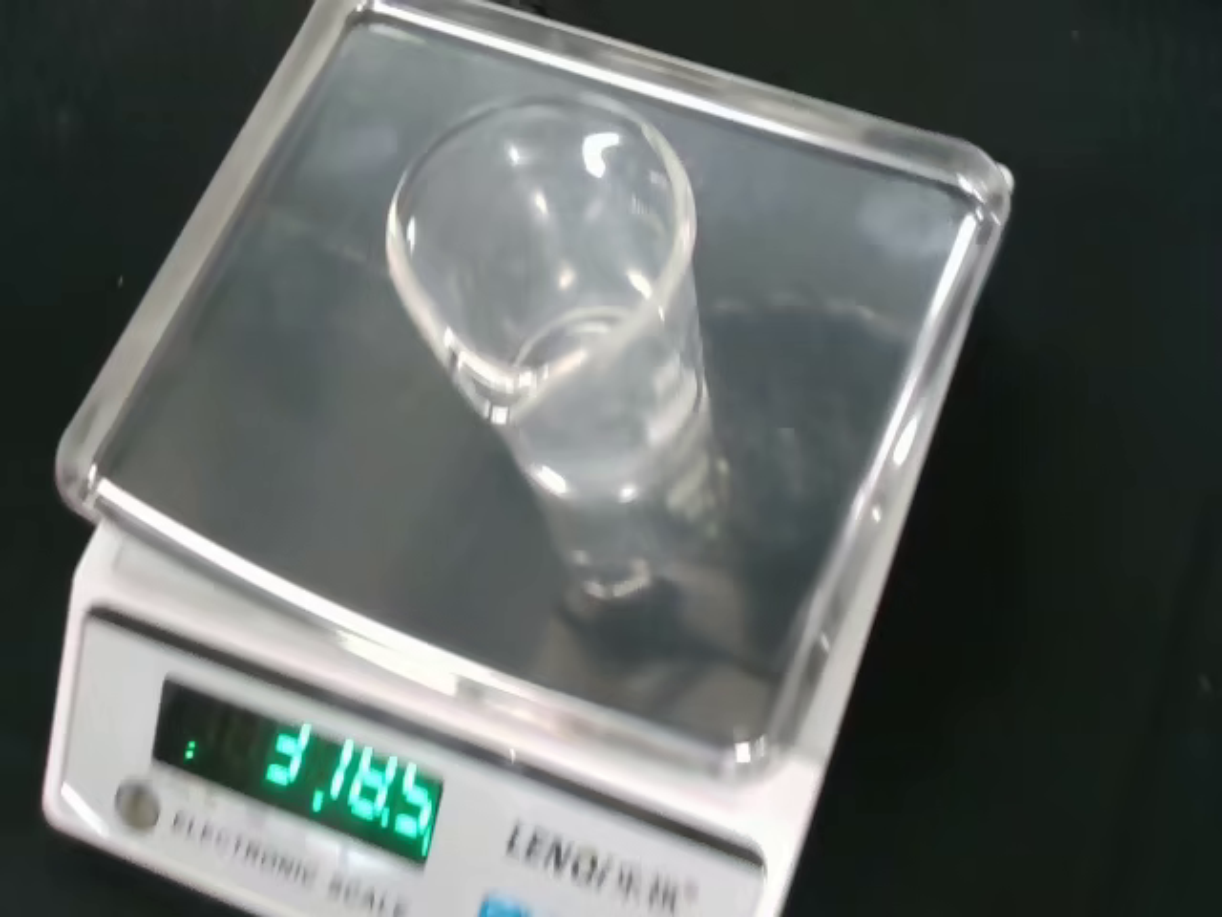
If this photo were printed and then turned round through a full circle, which side would the display be on, right or left?
[A] left
[B] right
-> [A] left
Of the two upright gridlines in a rule-of-thirds overlay, which one, right or left, is more distant from the white electronic balance?
[A] right
[B] left
-> [A] right
Suppose a robot drags the display a little to the right. Relative to the image, is that away from the centre or toward the centre?
[A] toward the centre
[B] away from the centre
-> [A] toward the centre
